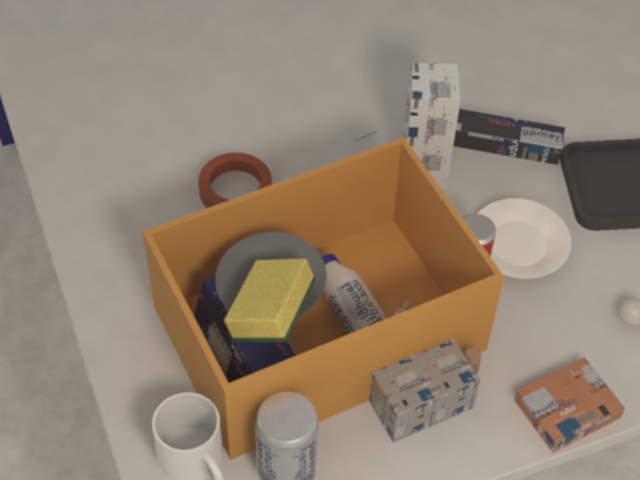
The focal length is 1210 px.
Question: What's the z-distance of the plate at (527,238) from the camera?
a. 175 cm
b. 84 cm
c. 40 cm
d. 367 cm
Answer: a.

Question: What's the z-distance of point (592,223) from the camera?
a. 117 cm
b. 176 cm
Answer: b.

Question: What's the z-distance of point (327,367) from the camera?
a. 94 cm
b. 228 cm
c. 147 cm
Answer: c.

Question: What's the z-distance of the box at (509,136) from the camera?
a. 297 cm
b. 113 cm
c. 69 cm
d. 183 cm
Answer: d.

